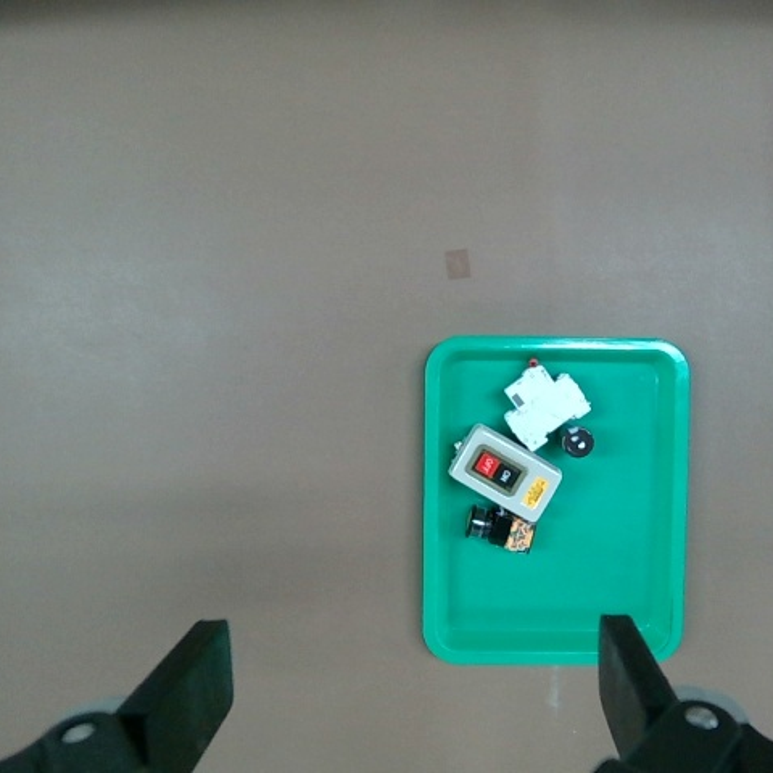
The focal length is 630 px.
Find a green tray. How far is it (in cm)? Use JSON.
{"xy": [607, 554], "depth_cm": 65.1}
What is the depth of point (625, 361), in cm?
63.9
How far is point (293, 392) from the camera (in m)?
0.645
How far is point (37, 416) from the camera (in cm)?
64.4
